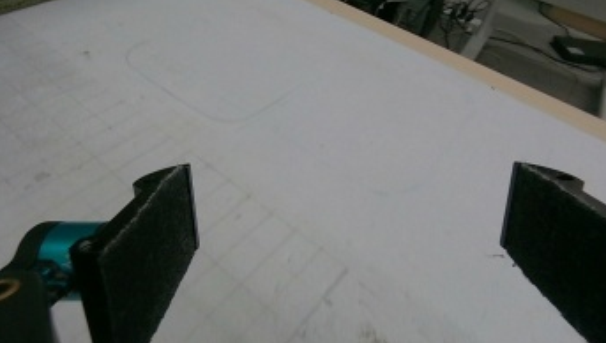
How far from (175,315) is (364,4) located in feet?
5.457

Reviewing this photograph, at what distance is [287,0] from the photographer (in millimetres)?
454

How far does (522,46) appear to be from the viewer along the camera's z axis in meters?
1.885

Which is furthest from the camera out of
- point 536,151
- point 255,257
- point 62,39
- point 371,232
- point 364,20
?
point 364,20

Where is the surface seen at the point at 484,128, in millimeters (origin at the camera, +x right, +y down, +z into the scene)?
(157, -37, 329)

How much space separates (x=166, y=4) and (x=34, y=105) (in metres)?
0.191

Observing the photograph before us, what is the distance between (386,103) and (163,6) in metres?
0.262

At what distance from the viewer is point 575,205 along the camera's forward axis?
0.249 ft

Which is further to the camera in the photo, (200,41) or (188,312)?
(200,41)

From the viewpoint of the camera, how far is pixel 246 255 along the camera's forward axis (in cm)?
22.2

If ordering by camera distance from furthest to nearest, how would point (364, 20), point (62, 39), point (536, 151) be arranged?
point (364, 20)
point (62, 39)
point (536, 151)

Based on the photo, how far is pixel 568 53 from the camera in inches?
71.57

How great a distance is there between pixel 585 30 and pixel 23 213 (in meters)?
2.547

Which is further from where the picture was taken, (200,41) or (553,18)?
(553,18)

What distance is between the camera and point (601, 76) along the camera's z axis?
5.778ft

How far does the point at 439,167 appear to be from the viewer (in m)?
0.290

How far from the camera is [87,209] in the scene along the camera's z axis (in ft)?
0.757

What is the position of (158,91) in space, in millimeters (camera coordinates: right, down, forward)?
(-118, -66, 314)

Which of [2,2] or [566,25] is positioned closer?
[2,2]

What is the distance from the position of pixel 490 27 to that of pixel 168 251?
6.396 feet

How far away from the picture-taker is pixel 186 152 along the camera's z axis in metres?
0.271

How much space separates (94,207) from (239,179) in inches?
3.50

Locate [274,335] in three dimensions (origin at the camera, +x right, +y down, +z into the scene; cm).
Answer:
(-1.4, 8.2, 19.4)
